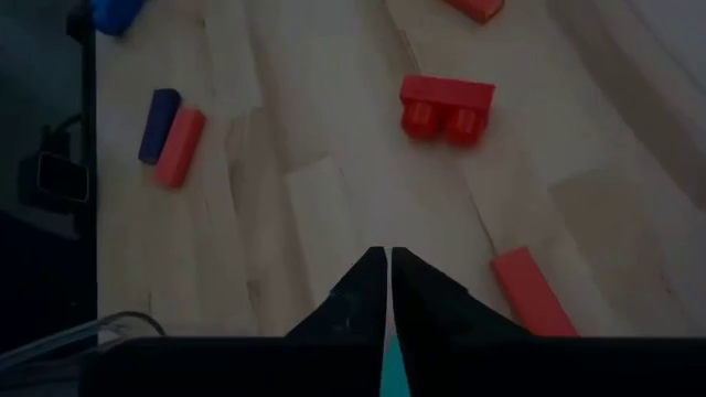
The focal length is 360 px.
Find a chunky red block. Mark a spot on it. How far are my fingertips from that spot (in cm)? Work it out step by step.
Where the fingertips would meet: pixel (390, 261), depth ≈ 10.9 cm
Chunky red block: pixel (447, 104), depth ≈ 25.0 cm
Forward = object depth − fingertip depth = 25.0 − 10.9 = 14.1 cm
Right of the fingertips ≈ 5.3 cm
Down from the fingertips ≈ -8.5 cm
Total distance = √(forward² + right² + down²) = √(14.1² + 5.3² + (-8.5)²) = 17.3 cm
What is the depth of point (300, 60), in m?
0.340
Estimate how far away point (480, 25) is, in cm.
29.7
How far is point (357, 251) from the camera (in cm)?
26.8
